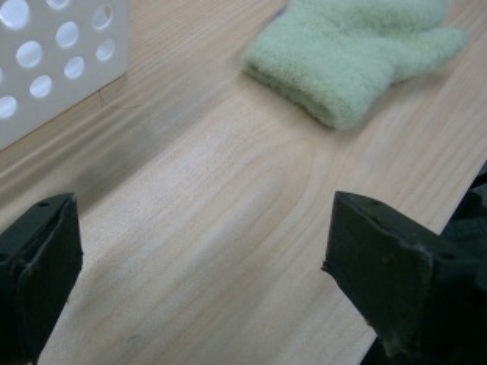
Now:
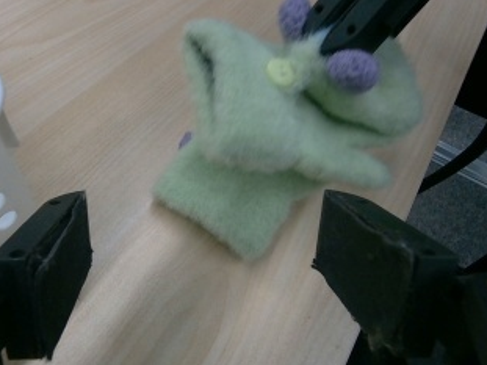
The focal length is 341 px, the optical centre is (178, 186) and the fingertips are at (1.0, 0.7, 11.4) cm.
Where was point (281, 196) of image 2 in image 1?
[382, 67]
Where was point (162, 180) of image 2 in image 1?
[257, 44]
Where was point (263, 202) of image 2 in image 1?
[363, 70]
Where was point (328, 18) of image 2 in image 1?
out of view
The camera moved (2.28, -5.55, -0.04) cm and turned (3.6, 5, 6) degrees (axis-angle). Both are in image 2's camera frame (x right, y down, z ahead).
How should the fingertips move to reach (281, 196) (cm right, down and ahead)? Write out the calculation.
In image 1: (382, 67)
Lens distortion: small
Without the rotation = (382, 67) rotated by (-3.6, -5, -6) degrees = (329, 77)
Disparity in y = 77 - 196 = -119 px
Pixels from centre = 77 - 186 = -109 px
Depth = (focal length * move down - pixels from centre * move ahead) / disparity = (341 * (-5.55) - (-109) * (-0.04)) / (-119) = (-1892.55 - 4.36) / (-119) = -1896.91 / (-119) = 15.9 cm
Right of the camera = (x - centre x) * depth / focal length = (281 - 178) * 15.9 / 341 = 4.8 cm
Down from the camera = (y - centre y) * depth / focal length = (196 - 186) * 15.9 / 341 = 0.5 cm
Offset = (right, down, depth) - fingertips = (4.8, 0.5, 15.9) - (1.0, 0.7, 11.4) = (3.8, -0.2, 4.5) cm
Between the fingers? no
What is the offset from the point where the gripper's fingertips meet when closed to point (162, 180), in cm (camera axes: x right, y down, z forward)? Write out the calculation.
In image 1: (257, 44)
Lens distortion: small
Without the rotation = (257, 44) rotated by (-3.6, -5, -6) degrees = (211, 65)
Disparity in y = 65 - 180 = -115 px
Pixels from centre = 65 - 186 = -121 px
Depth = (focal length * move down - pixels from centre * move ahead) / disparity = (341 * (-5.55) - (-121) * (-0.04)) / (-115) = (-1892.55 - 4.84) / (-115) = -1897.39 / (-115) = 16.5 cm
Right of the camera = (x - centre x) * depth / focal length = (162 - 178) * 16.5 / 341 = -0.8 cm
Down from the camera = (y - centre y) * depth / focal length = (180 - 186) * 16.5 / 341 = -0.3 cm
Offset = (right, down, depth) - fingertips = (-0.8, -0.3, 16.5) - (1.0, 0.7, 11.4) = (-1.8, -1.0, 5.1) cm
Between the fingers? no
